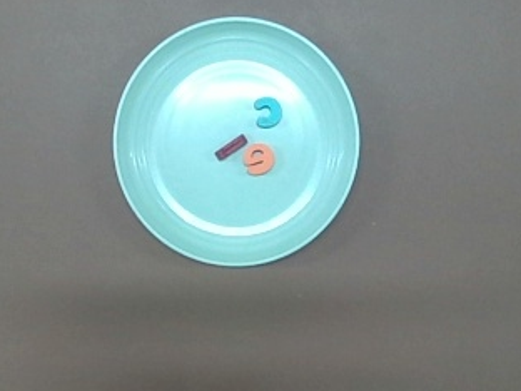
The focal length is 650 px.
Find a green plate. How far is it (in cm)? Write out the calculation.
Pixel: (179, 199)
Edge pixels: (197, 260), (275, 23)
Apparent span = sqrt((275 - 197)^2 + (260 - 23)^2) = 250 px
Actual span: about 19.8 cm
Distance = focal length * actual span / apparent span = 650 * 19.8 / 250 = 51.5 cm
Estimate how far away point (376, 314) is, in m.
0.565
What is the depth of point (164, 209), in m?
0.542
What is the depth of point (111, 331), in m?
0.575
